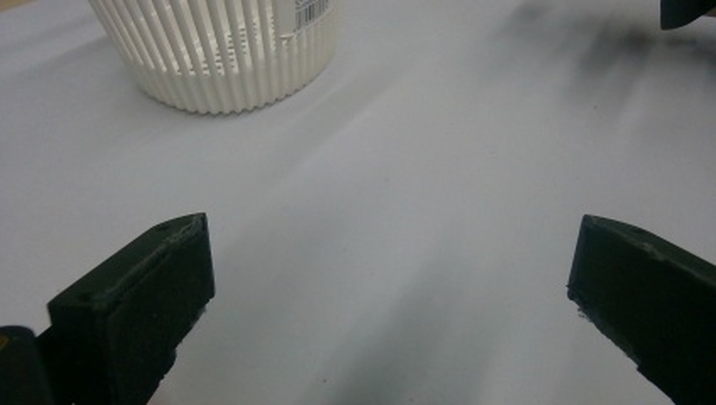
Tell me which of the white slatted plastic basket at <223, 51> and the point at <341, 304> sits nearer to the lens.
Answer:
point at <341, 304>
